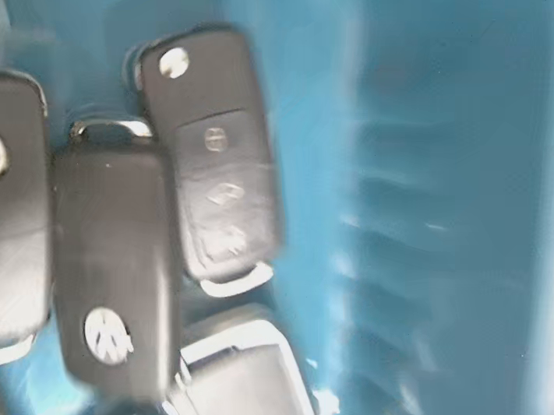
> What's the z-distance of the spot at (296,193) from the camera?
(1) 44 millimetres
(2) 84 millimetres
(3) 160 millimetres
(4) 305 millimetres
3
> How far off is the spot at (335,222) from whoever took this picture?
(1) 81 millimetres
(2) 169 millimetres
2
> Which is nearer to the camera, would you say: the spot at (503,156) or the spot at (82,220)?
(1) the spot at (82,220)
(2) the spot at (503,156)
1
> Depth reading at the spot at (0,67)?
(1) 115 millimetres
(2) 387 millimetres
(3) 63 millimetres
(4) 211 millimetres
1
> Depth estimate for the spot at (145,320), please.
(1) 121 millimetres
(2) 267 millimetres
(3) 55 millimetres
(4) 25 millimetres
1
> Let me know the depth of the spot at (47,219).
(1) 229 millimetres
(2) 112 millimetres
2
